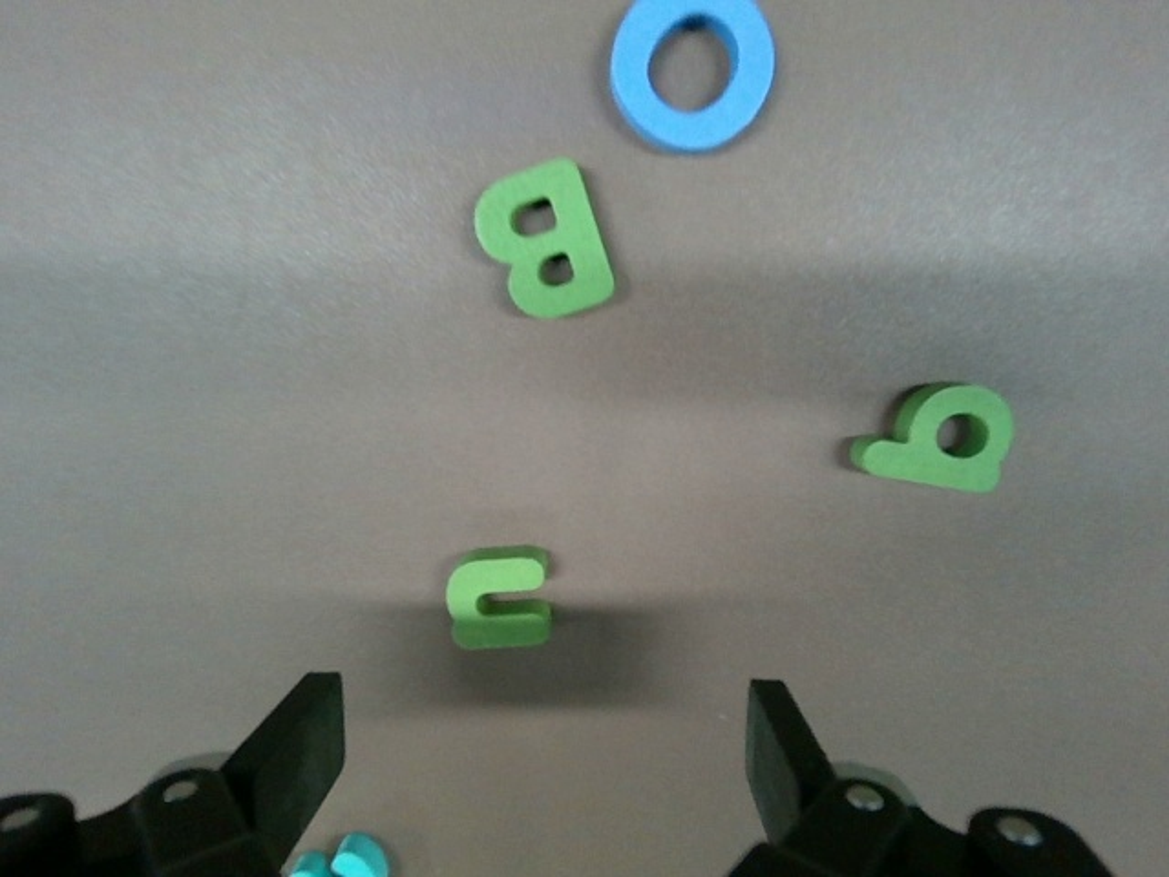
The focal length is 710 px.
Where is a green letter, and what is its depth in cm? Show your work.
Location: (558, 183)
Edges: (518, 173), (566, 315)
Size in pixels = √((566 - 518)² + (315 - 173)²) = 150 px
True size ≈ 3.1 cm
Distance = focal length · true size / size in pixels = 710 · 3.1 / 150 = 14.7 cm
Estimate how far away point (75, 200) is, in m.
0.158
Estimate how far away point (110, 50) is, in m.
0.151
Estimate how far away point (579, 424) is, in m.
0.168
